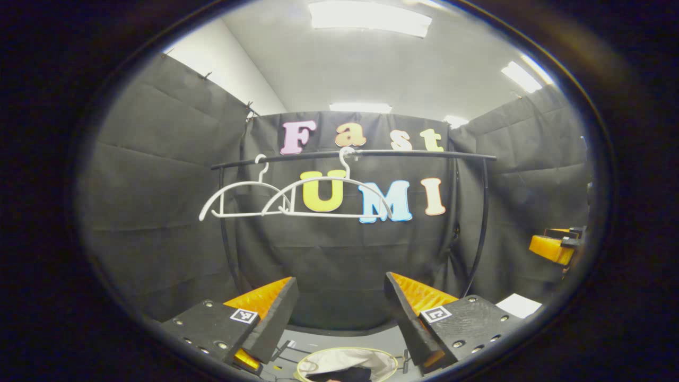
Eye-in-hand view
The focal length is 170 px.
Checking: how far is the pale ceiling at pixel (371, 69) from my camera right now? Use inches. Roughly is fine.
75 inches
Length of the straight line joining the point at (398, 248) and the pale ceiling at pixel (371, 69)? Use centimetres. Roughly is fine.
271 centimetres
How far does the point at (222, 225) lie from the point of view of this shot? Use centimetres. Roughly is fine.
51 centimetres
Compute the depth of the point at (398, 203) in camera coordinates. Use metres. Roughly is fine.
1.09 metres
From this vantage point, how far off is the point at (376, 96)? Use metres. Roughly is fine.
2.53 metres
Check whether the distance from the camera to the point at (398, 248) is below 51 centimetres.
no
